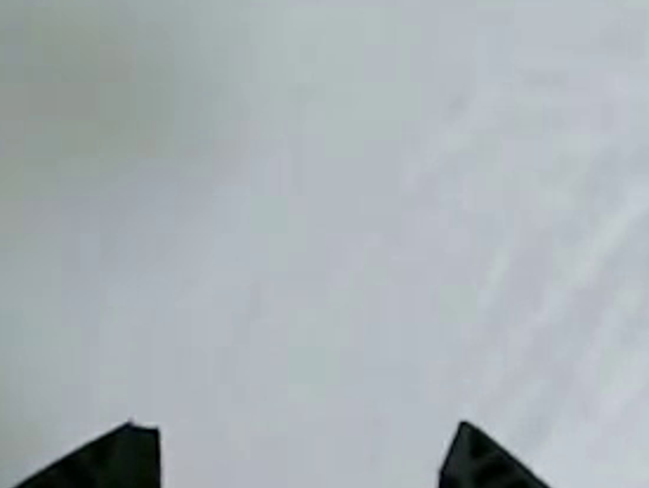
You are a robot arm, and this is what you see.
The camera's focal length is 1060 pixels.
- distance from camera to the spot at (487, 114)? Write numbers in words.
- twenty-one centimetres
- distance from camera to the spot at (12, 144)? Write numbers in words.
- twenty-one centimetres
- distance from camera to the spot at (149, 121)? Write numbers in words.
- twenty-one centimetres
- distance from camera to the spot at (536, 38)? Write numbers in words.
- twenty-one centimetres
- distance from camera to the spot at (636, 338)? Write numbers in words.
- twenty-one centimetres
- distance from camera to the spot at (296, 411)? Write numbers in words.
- twenty centimetres
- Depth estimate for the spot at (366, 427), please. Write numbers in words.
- twenty centimetres
